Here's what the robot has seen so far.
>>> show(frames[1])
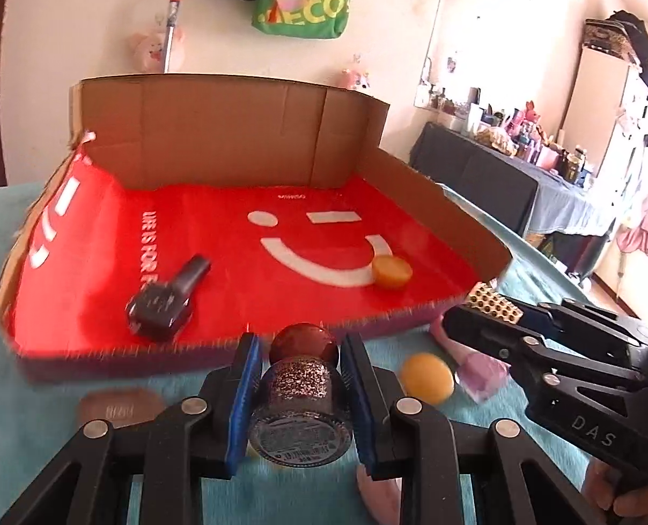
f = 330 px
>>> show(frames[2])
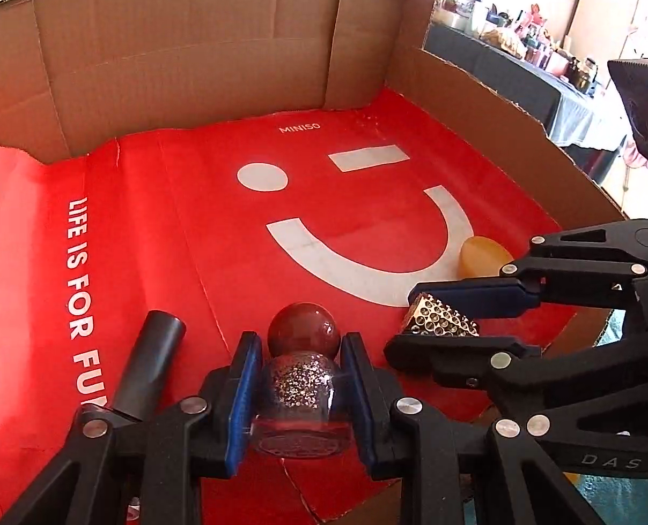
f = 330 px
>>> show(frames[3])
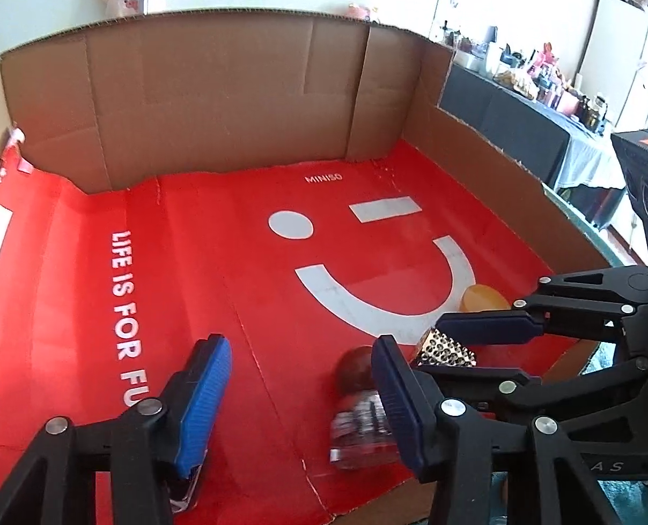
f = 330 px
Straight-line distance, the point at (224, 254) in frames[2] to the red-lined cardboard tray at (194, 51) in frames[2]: 0.148 m.
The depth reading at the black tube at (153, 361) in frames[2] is 0.100 m.
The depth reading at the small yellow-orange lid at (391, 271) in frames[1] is 0.279 m.
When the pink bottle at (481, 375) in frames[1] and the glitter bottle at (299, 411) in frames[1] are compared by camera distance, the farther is the pink bottle.
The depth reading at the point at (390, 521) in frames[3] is 0.099 m.
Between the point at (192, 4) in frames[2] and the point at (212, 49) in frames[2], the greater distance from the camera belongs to the point at (212, 49) in frames[2].
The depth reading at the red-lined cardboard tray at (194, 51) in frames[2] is 0.179 m.
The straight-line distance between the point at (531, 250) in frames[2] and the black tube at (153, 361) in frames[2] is 0.171 m.
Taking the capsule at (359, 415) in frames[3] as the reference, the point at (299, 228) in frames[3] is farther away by 0.105 m.
